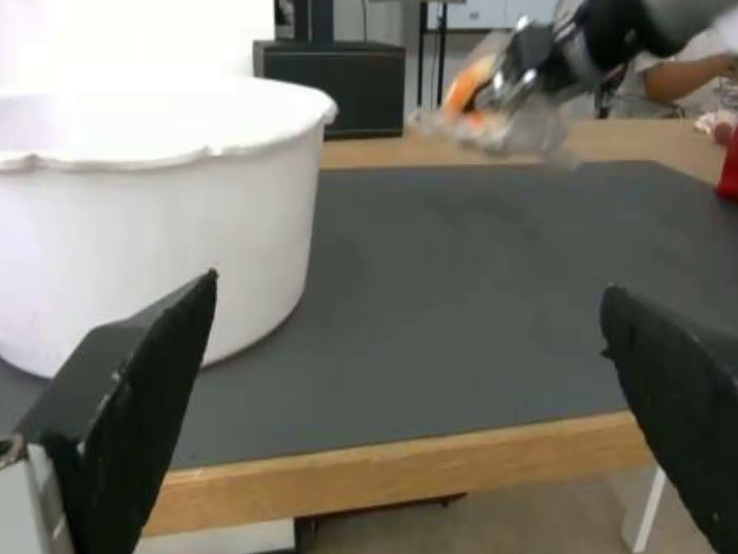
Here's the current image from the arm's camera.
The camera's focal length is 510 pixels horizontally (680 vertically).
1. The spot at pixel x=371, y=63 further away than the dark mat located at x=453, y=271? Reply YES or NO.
YES
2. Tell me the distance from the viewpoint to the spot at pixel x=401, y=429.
About 25.4 cm
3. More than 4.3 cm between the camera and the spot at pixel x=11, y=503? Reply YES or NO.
YES
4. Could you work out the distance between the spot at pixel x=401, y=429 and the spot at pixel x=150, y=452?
About 17.1 cm
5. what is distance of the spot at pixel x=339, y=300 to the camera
About 35.1 cm
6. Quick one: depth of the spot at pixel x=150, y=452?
About 9.7 cm
